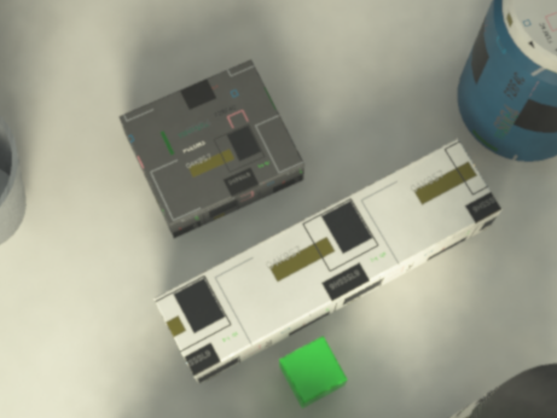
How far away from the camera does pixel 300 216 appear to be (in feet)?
2.17

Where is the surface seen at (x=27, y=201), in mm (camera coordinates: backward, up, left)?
(-663, 5, 149)

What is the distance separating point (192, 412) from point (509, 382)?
23.5 cm

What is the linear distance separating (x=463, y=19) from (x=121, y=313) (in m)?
0.28

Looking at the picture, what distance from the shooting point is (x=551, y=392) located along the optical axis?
1.376 ft

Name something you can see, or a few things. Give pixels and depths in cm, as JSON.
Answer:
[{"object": "box", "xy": [213, 147], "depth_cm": 64.1}]

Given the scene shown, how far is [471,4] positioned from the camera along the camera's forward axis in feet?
2.30

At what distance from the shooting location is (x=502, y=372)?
2.087 ft

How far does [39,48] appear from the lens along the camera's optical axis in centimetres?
69.0

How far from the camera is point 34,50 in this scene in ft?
2.26

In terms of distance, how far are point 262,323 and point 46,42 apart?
230 millimetres

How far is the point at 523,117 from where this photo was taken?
60.5 centimetres

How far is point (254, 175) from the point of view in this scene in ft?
2.09

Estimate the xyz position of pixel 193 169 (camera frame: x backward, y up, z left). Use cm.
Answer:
(-63.7, 2.2, 4.8)
